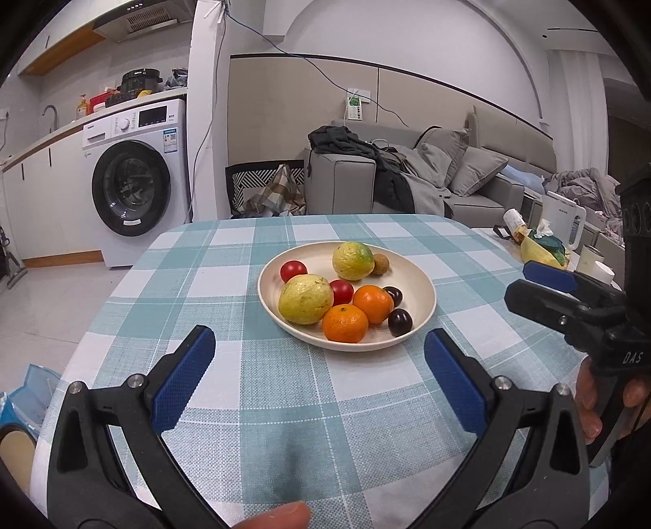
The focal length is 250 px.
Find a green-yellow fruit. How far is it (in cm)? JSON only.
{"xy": [306, 298], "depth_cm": 21.6}
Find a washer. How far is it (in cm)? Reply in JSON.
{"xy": [134, 151], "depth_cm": 86.8}
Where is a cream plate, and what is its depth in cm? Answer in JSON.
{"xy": [405, 276], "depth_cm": 31.0}
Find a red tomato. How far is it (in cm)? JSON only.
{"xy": [342, 289], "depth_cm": 25.5}
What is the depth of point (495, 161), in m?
1.280
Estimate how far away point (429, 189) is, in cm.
111.4
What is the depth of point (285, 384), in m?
0.181
